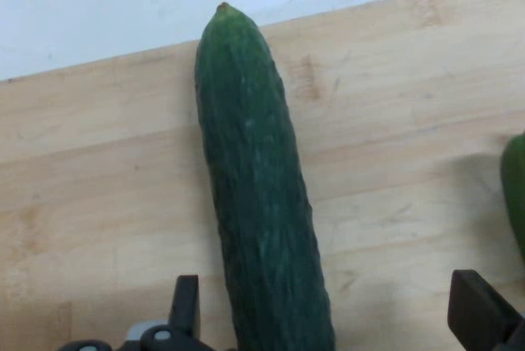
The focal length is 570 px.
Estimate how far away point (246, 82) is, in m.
0.21
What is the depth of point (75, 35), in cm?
27.8
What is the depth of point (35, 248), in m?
0.25
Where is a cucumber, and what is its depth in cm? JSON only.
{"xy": [263, 215], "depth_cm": 20.0}
